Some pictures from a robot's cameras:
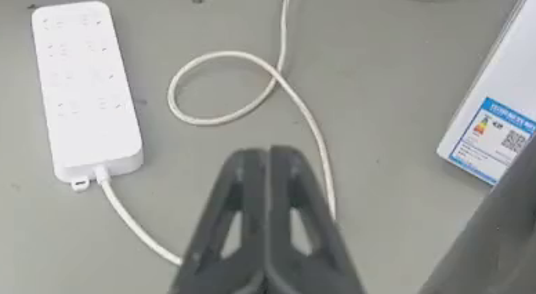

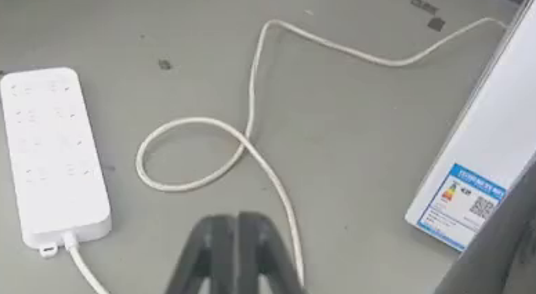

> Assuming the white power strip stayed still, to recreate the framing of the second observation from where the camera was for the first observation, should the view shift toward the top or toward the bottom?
toward the top
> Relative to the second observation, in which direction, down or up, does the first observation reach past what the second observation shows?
down
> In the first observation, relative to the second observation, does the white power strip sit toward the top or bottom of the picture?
top
